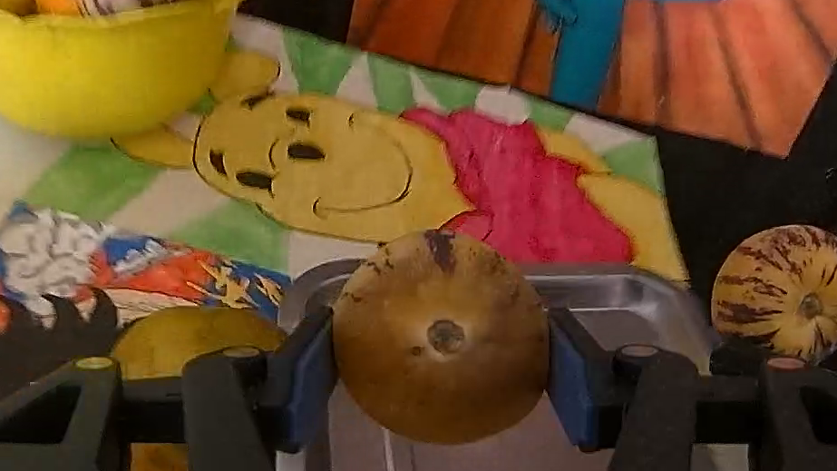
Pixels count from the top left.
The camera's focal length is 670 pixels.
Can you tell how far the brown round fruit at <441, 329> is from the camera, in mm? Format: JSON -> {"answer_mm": 119}
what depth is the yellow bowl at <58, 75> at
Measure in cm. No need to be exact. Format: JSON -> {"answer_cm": 31}
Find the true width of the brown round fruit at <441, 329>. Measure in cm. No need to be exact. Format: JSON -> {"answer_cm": 4}
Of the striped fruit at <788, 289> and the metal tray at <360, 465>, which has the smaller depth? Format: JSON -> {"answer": "striped fruit"}
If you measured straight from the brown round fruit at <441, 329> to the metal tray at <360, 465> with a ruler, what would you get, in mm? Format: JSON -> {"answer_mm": 148}
